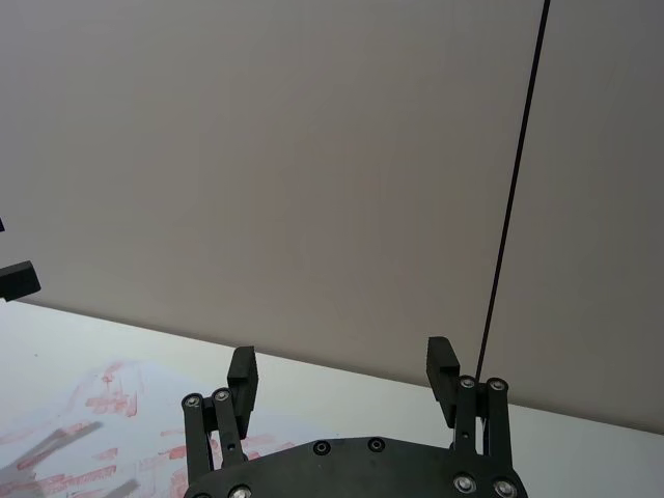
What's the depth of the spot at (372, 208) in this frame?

39.5 cm

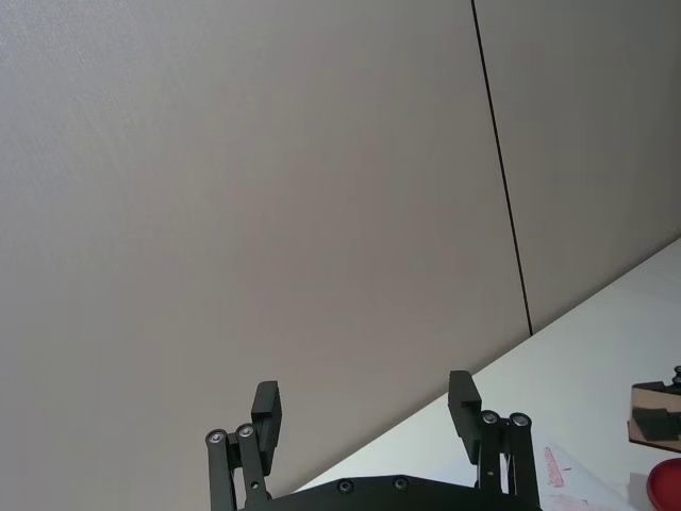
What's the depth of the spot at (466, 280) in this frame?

45.4 cm

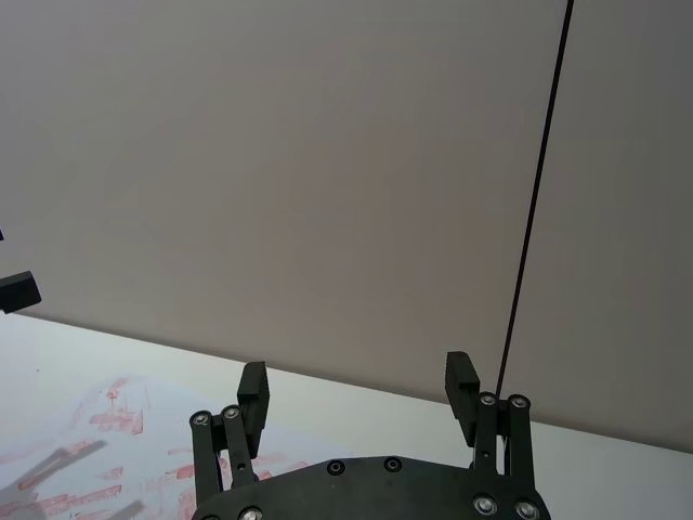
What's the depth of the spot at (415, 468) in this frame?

10.0 cm

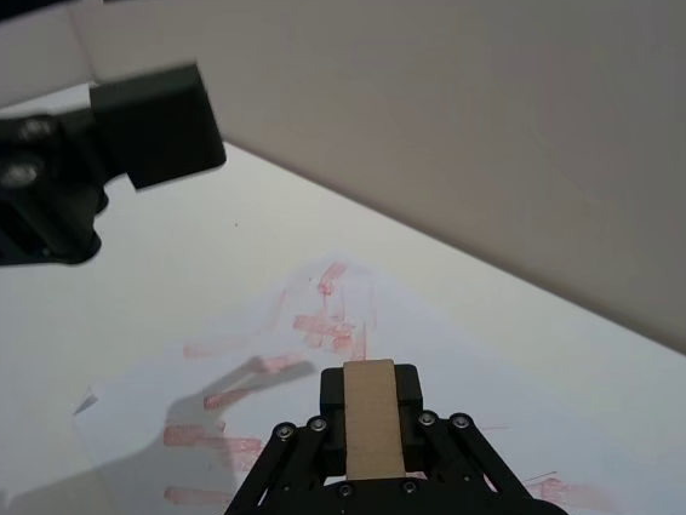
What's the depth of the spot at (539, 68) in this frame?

26.9 cm

